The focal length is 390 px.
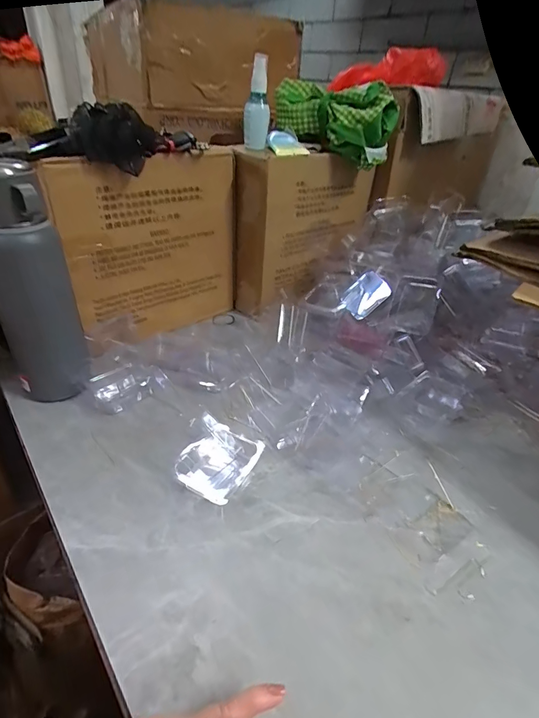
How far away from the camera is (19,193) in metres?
0.388

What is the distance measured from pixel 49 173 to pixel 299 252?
1.319ft

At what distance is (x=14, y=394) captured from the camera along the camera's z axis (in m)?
0.512

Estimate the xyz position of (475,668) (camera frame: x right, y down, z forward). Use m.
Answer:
(0.156, 0.234, 0.294)

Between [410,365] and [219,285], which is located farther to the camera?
[219,285]

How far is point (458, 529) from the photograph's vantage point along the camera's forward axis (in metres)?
0.391

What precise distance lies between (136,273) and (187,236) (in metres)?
0.101

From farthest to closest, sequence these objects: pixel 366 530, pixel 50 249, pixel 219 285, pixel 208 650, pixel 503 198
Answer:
pixel 503 198 > pixel 219 285 > pixel 50 249 > pixel 366 530 > pixel 208 650

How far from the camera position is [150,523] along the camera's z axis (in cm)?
37.9

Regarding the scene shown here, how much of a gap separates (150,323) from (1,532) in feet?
1.618

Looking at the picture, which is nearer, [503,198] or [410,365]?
[410,365]

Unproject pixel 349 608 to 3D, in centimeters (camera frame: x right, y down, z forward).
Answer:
(6.7, 20.8, 32.4)

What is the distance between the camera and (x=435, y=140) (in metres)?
0.715

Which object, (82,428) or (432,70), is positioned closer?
(82,428)

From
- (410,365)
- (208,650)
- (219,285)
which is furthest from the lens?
(219,285)

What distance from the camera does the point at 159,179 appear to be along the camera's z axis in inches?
21.58

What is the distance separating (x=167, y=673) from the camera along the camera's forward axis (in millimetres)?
280

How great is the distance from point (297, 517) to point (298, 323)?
10.93 inches

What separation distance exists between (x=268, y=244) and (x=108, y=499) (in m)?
0.449

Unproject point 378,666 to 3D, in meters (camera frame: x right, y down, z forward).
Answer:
(0.082, 0.231, 0.292)

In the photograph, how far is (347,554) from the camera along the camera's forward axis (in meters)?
0.362

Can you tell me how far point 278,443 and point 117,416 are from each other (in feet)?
0.688

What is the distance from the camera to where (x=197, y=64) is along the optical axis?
2.476 feet
